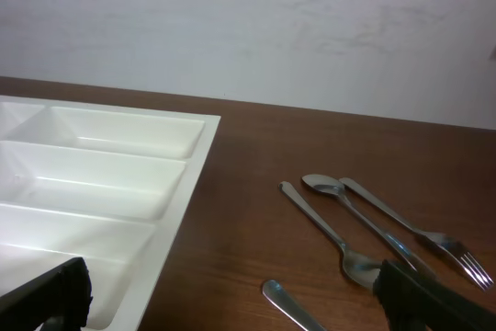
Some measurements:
Query: What's the along-axis gap between the gripper tips and the polished steel spoon at (360, 268)? In cm, please.
Result: Ignoring sideways offset, the polished steel spoon at (360, 268) is ahead of the fingertips along the approach axis by 14.3 cm.
Query: Tell me whether the polished steel spoon at (360, 268) sits left of the fingers. Write 1 for yes and 0 for no.
Result: 0
